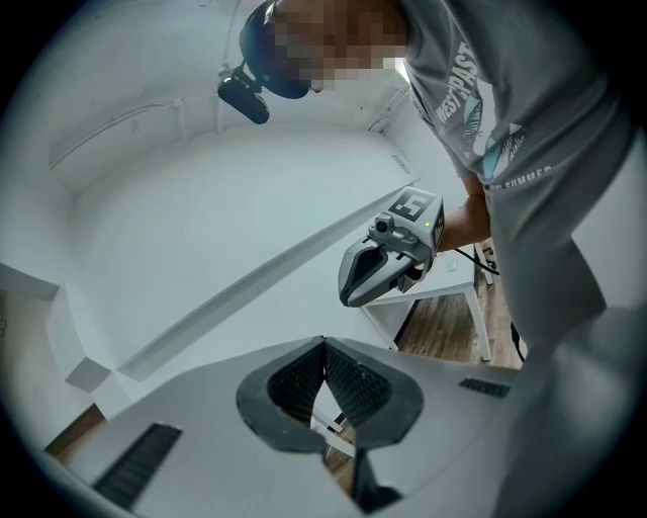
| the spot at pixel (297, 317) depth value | 112.7 cm |
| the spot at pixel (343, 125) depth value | 231.3 cm |
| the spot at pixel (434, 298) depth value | 166.8 cm |
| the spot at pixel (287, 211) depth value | 121.8 cm |
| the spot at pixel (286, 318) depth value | 108.8 cm |
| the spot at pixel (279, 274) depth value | 117.2 cm |
